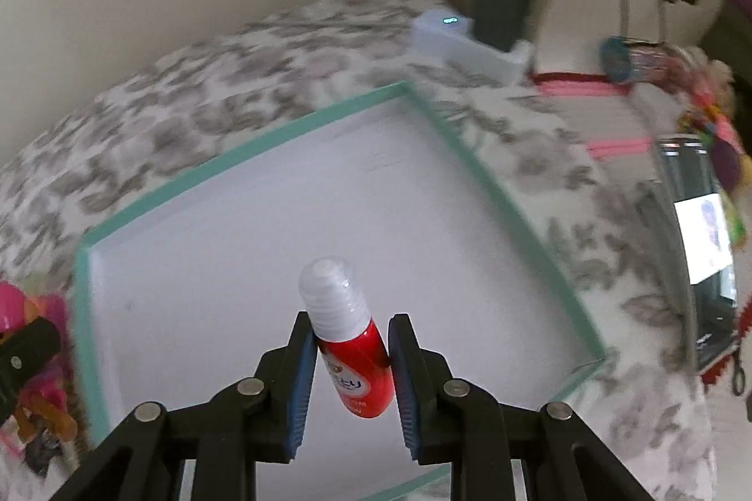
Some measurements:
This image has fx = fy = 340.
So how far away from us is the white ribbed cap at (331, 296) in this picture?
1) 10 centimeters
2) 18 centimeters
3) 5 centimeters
1
